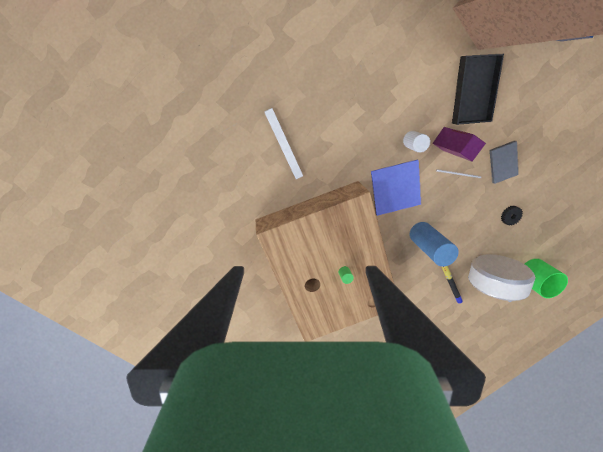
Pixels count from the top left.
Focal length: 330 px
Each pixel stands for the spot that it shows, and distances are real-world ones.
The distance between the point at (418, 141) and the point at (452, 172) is 9.2 centimetres.
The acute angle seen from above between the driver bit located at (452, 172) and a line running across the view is 10 deg.
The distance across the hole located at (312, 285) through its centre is 2.2 centimetres.
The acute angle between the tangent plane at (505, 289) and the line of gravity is 61 deg.
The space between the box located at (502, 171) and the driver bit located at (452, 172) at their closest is 1.7 centimetres.
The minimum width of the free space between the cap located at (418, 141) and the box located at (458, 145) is 2.0 centimetres.
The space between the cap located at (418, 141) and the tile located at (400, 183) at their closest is 1.8 centimetres.
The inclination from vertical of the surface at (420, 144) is 90 deg.
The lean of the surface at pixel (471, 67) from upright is 90 deg.
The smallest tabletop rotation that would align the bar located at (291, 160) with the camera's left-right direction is 66 deg.
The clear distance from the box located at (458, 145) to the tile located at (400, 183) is 2.8 centimetres.
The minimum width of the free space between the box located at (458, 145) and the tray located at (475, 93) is 0.9 centimetres.
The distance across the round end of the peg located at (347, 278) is 1.6 centimetres.
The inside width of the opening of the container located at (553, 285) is 4.6 centimetres.
